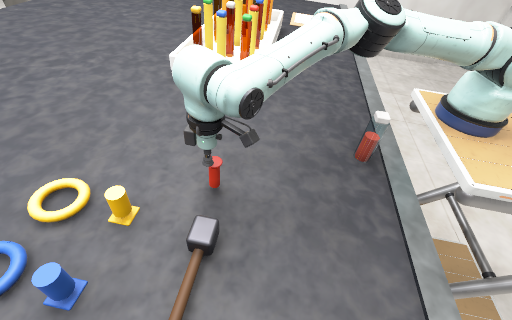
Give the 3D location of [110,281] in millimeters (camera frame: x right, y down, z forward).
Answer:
(-253, 211, 449)

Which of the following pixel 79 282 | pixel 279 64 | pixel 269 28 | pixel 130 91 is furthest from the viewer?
pixel 269 28

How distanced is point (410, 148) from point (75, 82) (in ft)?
7.97

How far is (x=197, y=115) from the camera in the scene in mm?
433

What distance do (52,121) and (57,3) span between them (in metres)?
1.24

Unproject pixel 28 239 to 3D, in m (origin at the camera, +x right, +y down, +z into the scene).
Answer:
(-0.430, 0.150, 0.488)

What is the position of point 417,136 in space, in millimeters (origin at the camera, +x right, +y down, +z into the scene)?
(1518, -221, 2427)

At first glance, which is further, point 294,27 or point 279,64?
point 294,27

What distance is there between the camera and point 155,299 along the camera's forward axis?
1.429 feet

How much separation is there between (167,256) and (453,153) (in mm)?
714

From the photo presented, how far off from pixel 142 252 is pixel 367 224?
481 mm

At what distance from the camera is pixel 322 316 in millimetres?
442

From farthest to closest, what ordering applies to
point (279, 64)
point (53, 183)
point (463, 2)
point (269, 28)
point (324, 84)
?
1. point (463, 2)
2. point (269, 28)
3. point (324, 84)
4. point (53, 183)
5. point (279, 64)

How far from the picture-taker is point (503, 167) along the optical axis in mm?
627

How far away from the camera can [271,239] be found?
538mm

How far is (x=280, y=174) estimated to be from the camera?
2.220ft

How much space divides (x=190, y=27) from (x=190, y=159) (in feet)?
3.47

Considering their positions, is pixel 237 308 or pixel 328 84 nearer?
pixel 237 308

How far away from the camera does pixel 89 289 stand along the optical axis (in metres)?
0.44

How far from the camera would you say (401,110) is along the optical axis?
2.76 m

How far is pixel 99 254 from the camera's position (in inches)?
18.91

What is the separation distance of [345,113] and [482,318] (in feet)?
3.77

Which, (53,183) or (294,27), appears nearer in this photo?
(53,183)
